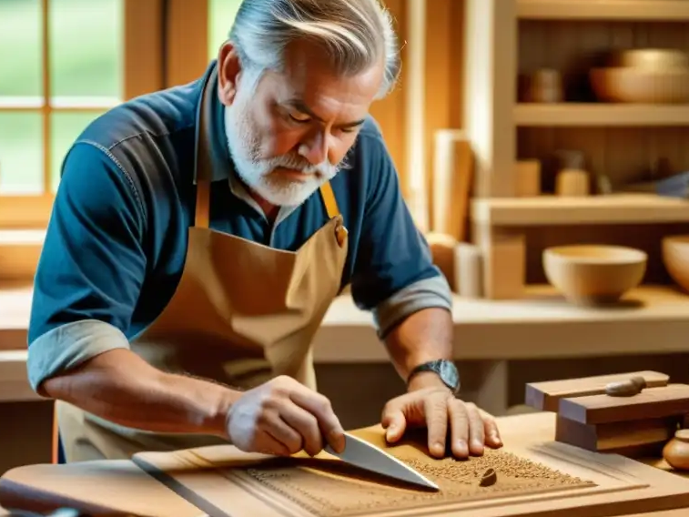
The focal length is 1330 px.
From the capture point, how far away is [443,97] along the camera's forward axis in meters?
4.32

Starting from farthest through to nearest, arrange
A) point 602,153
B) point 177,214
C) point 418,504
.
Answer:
1. point 602,153
2. point 177,214
3. point 418,504

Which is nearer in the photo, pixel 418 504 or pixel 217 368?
pixel 418 504

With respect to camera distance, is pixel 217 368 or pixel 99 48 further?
pixel 99 48

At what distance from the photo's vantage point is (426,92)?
4.30m

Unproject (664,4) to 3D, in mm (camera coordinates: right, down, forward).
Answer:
(1007, -800, 4197)

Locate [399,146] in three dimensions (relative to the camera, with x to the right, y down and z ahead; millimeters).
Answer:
(183, -377, 4480)

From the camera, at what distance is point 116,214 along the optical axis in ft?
8.04

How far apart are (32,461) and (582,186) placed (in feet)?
6.21

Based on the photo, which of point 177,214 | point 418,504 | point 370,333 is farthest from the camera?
point 370,333

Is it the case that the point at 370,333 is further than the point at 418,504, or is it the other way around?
the point at 370,333

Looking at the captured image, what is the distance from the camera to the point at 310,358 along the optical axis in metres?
3.10

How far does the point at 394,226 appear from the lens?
9.72 feet

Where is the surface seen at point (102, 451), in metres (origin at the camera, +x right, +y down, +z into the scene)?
(-0.50, 0.40, 2.75)

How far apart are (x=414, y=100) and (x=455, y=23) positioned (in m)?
0.28

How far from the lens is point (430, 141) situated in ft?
14.2

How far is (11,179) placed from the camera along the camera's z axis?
4300 mm

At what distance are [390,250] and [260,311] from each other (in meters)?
0.36

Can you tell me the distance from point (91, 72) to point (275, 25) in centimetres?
200

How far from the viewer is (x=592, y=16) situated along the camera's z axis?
165 inches

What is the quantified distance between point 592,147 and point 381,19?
2048 millimetres

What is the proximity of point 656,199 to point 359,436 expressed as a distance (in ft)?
6.97

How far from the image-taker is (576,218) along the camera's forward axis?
4143 mm
